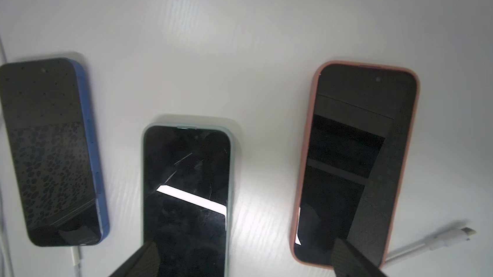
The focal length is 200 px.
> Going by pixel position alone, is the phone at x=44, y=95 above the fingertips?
yes
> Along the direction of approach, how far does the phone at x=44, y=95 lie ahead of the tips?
9.3 centimeters
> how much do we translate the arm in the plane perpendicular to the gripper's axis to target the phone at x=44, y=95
left: 16.2 centimeters and up: 4.7 centimeters
